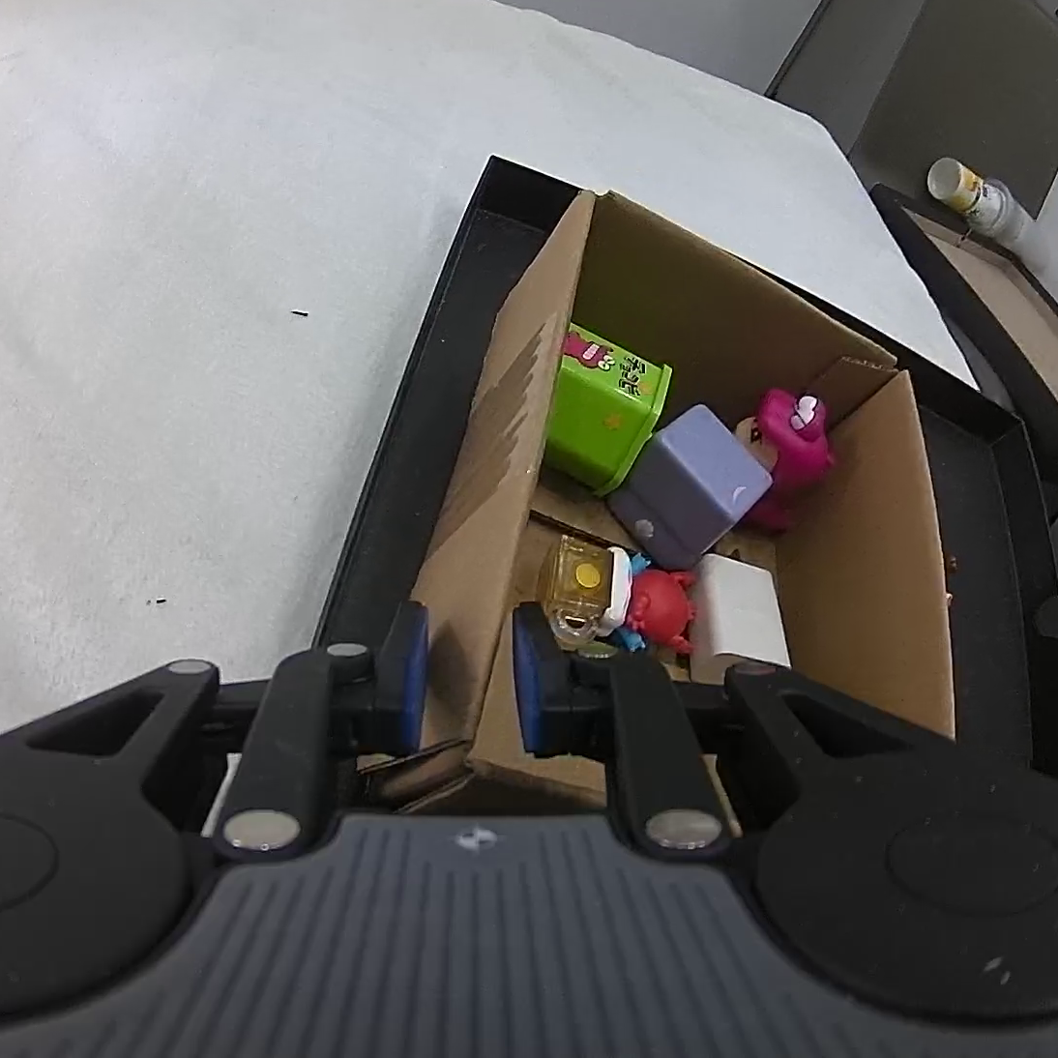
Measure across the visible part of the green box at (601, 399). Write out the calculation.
Actual size ≈ 4.9 cm
Endpoints: (566, 473), (625, 349)
Size in pixels = √((625 - 566)² + (473 - 349)²) = 137 px
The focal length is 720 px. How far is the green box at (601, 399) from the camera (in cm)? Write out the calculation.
Depth = focal length · actual size / size in pixels = 720 · 4.9 / 137 = 25.8 cm
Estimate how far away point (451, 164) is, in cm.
40.4
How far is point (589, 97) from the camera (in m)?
0.528
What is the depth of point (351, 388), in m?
0.283
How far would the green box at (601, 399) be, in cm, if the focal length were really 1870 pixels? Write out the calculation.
Depth = focal length · actual size / size in pixels = 1870 · 4.9 / 137 = 66.9 cm
